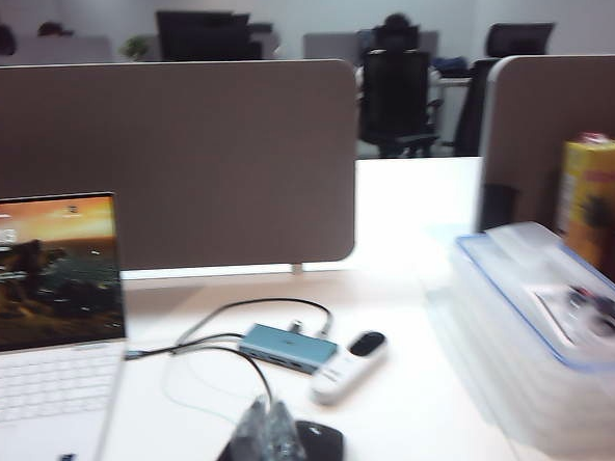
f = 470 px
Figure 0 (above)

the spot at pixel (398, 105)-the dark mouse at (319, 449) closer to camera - The dark mouse at (319, 449).
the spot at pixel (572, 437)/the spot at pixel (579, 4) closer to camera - The spot at pixel (572, 437).
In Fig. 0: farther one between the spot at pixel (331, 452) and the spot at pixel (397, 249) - The spot at pixel (397, 249).
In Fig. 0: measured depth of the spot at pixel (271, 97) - 688 mm.
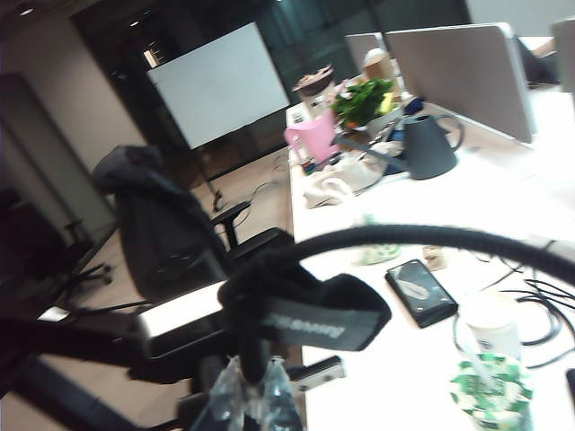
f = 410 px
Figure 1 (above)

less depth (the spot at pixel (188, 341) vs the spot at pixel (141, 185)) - The spot at pixel (188, 341).
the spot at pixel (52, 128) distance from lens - 4831 mm.
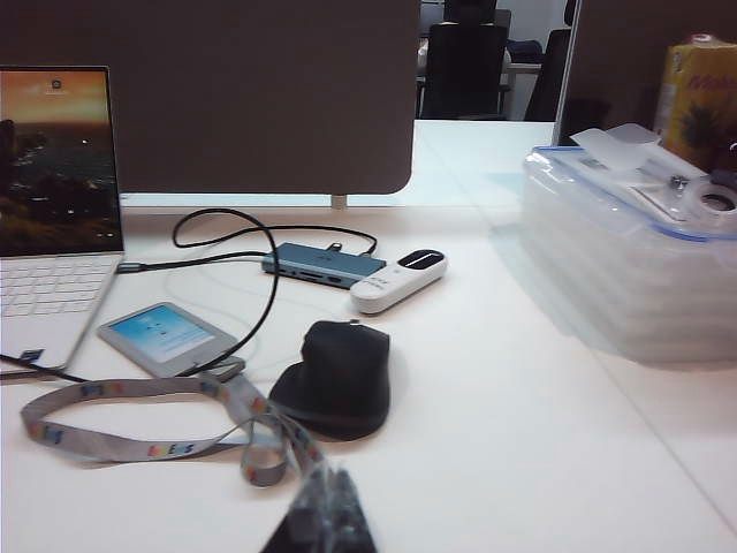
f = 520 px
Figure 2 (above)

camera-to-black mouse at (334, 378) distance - 341 mm.
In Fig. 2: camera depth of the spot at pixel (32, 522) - 273 mm.
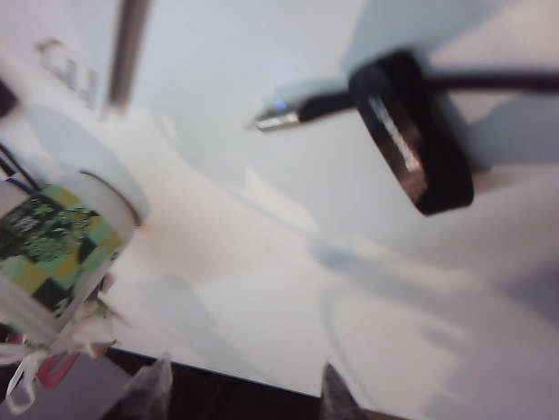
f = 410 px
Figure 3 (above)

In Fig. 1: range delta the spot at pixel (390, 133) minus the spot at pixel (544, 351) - 889 mm.
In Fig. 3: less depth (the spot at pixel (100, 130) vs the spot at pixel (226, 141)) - The spot at pixel (226, 141).
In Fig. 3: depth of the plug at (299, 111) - 125 mm.
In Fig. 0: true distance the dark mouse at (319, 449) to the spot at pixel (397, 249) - 519 mm.
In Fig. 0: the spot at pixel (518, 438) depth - 482 mm.
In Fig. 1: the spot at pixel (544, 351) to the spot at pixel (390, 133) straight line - 1013 mm.
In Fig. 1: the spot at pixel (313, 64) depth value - 4603 mm.
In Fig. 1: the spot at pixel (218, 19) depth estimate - 4500 mm.
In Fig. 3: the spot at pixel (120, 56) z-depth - 163 mm.
